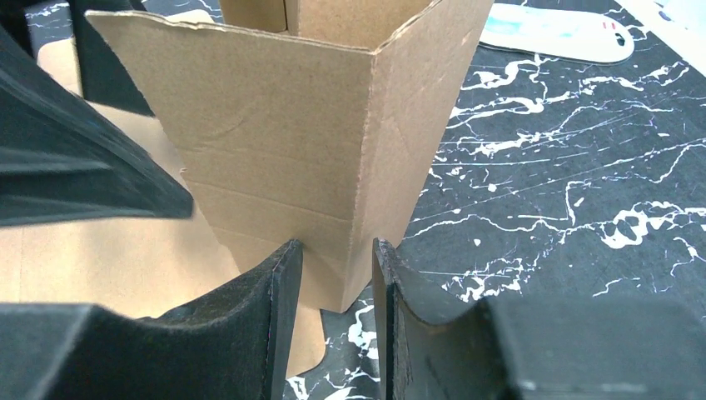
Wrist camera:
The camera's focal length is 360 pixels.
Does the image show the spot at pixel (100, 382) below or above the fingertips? Below.
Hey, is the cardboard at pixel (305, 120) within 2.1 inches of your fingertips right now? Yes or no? No.
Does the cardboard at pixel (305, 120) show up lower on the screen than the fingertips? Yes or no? No.
